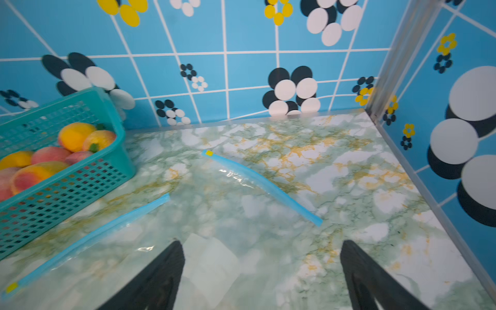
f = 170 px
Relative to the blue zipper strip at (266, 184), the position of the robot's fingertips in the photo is lower.
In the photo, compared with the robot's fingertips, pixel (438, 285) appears lower.
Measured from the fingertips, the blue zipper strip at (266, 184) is 0.251 metres away.
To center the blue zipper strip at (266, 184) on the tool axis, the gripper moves 0.015 metres right and 0.121 metres down.
